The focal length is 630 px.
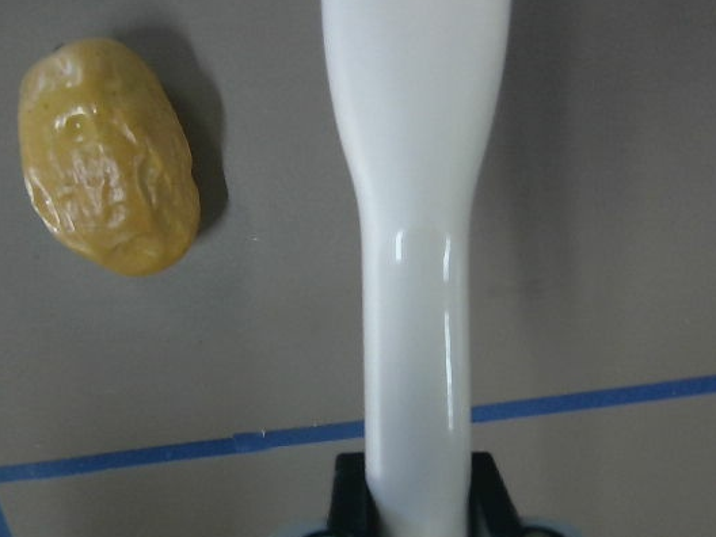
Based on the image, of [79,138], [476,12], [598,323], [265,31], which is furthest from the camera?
[598,323]

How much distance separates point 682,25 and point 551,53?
0.06 meters

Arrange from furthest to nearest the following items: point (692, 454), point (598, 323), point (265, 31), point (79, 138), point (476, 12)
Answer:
point (692, 454) > point (598, 323) > point (265, 31) > point (79, 138) > point (476, 12)

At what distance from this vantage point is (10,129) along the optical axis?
10.93 inches

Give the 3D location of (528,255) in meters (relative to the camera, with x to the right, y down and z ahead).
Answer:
(0.079, -0.006, 0.289)

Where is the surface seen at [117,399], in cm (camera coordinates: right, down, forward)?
(-12.1, 6.6, 31.8)

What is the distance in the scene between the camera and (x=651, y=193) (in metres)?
0.28

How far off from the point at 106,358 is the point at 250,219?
0.336ft

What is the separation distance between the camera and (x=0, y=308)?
0.30 meters

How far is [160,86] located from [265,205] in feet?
0.22

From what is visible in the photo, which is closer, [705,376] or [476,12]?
[476,12]

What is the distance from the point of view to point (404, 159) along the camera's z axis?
12.7 centimetres

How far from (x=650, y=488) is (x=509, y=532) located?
0.25m

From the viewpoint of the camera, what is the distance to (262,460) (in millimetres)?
327

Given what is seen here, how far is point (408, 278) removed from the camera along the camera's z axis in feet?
0.42

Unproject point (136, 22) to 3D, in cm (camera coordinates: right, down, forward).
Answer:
(-9.2, -10.3, 26.2)

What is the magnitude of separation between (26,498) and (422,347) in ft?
0.99

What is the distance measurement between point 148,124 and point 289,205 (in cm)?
7.3

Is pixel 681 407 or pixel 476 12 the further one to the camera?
pixel 681 407

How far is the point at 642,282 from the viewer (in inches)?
11.50

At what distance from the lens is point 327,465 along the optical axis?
1.074 ft

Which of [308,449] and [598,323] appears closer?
[598,323]

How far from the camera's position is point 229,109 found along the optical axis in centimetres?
27.2
